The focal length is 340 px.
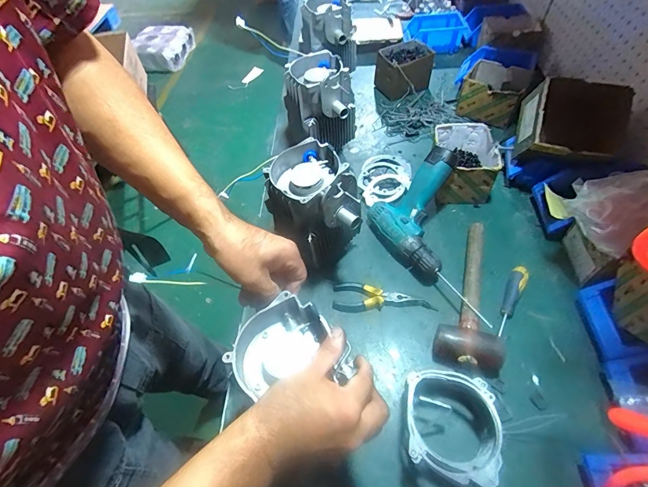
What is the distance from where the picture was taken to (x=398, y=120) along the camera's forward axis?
91.6 cm

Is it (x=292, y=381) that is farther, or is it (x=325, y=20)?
(x=325, y=20)

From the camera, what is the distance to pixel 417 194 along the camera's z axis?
64.8 centimetres

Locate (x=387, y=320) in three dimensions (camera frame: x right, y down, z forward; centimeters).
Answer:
(11.2, 13.6, 60.7)

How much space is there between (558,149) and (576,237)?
16.8 centimetres

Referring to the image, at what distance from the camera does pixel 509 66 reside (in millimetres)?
870

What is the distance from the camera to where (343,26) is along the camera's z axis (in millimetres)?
879

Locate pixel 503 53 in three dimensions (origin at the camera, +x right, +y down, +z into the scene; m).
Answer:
(0.477, -0.505, 0.915)

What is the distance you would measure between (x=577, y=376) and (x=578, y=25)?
858mm

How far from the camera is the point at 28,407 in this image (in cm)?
21.9

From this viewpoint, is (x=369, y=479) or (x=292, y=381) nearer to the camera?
(x=292, y=381)

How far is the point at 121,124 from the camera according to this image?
0.342 m

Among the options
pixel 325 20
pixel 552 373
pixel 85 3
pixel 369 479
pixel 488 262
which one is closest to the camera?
pixel 85 3

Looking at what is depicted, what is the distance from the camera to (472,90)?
86.6cm

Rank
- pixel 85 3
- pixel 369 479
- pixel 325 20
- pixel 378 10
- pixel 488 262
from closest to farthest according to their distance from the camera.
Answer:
pixel 85 3 → pixel 369 479 → pixel 488 262 → pixel 325 20 → pixel 378 10

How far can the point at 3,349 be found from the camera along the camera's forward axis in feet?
0.604

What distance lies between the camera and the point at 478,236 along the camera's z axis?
26.01 inches

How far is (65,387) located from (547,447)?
56.9 centimetres

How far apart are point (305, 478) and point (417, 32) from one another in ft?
4.025

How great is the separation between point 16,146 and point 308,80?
0.631m

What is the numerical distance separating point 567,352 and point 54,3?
754 millimetres

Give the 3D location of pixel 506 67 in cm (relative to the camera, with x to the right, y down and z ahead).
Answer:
(46.6, -44.9, 87.9)
